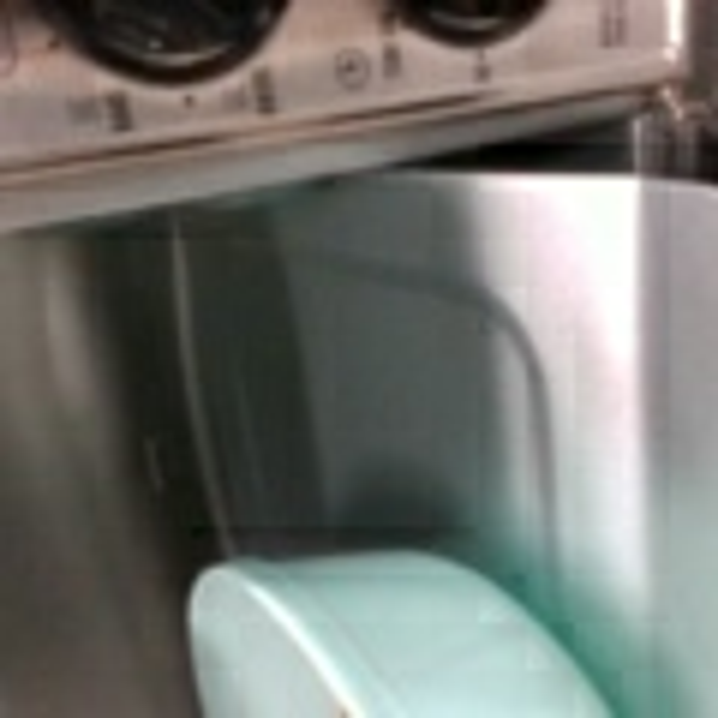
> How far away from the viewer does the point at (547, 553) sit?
About 192 mm from the camera.
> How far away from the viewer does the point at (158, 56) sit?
About 137 mm from the camera.
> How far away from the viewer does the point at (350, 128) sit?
About 155 mm from the camera.
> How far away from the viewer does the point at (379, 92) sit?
About 155 mm from the camera.
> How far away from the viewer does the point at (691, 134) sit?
About 192 mm from the camera.
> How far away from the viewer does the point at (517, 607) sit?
About 198 mm from the camera.
